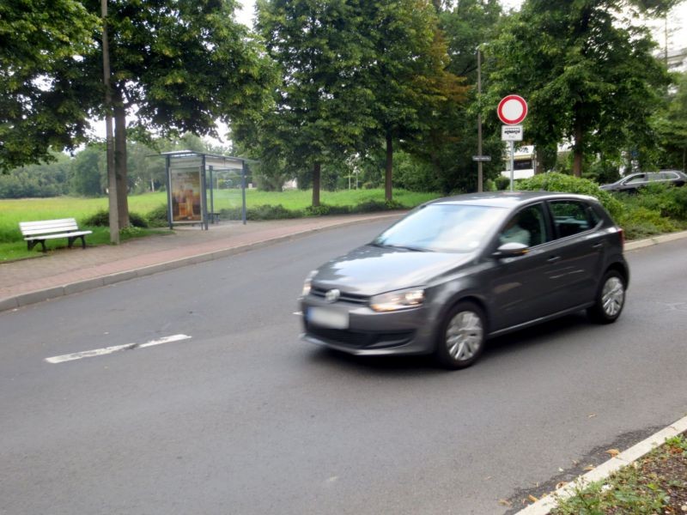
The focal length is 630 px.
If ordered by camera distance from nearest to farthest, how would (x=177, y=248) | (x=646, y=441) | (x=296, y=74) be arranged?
(x=646, y=441), (x=177, y=248), (x=296, y=74)

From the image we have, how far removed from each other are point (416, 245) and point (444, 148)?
98.3ft

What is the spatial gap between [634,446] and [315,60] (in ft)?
85.6

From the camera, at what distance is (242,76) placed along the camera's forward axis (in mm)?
18500

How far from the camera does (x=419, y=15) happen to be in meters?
31.2

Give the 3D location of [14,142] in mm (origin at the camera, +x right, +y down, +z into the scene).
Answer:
(-8206, -2857, 15773)

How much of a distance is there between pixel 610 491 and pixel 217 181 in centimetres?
2187

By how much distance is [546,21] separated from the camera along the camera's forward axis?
1886 cm

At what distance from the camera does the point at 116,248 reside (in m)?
16.4

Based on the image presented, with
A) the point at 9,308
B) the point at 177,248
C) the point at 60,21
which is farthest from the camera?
the point at 177,248

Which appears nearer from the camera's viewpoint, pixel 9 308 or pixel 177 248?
pixel 9 308

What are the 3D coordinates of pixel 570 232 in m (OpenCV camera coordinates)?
(2.56, -0.29, 7.13)

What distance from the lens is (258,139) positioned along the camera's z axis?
27.6m

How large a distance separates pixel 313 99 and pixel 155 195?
20424mm

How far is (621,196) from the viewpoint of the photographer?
19.1 metres

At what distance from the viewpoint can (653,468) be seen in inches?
142

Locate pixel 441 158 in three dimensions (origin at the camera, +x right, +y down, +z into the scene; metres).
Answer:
(6.02, -6.08, 38.78)

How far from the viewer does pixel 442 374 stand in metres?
5.76

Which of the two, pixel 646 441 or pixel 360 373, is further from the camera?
pixel 360 373

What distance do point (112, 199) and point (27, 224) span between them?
2.14 metres

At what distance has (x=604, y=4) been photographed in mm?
18328

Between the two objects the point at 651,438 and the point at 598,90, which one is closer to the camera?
the point at 651,438

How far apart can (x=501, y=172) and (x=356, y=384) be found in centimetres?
3942
